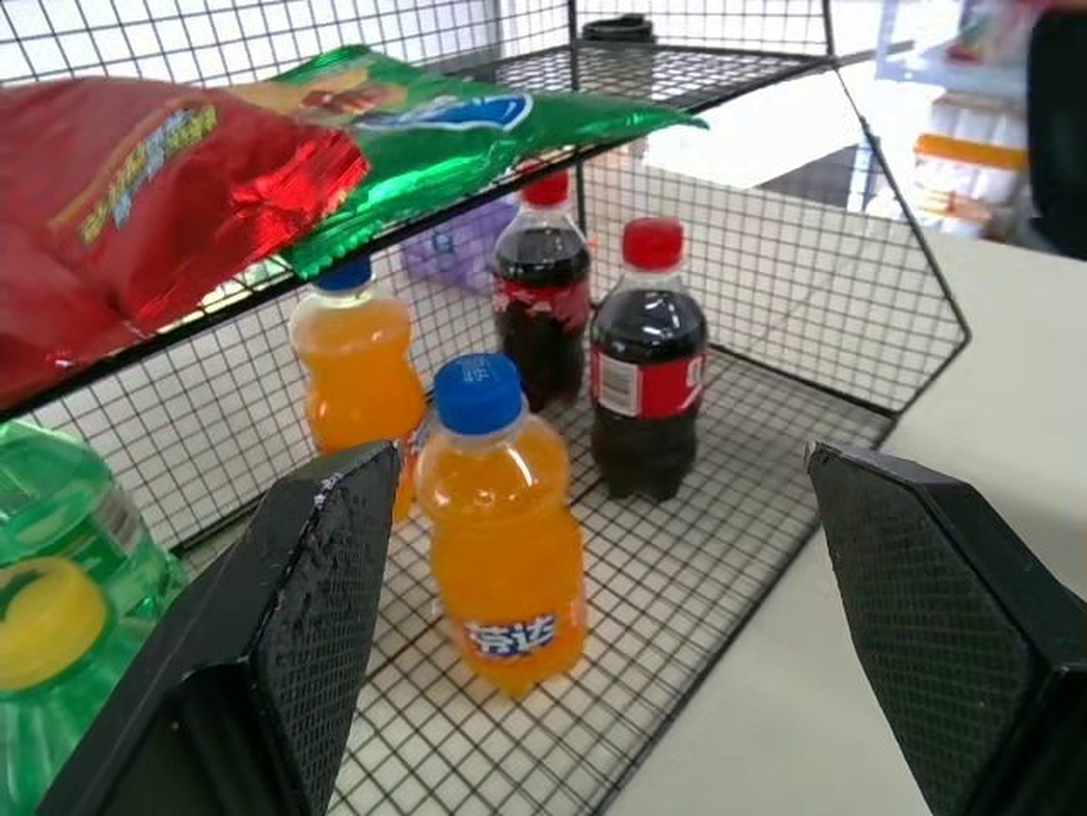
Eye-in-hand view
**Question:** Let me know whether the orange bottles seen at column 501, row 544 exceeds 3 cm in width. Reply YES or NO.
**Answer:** YES

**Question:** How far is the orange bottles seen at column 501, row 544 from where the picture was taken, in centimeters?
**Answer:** 23 cm

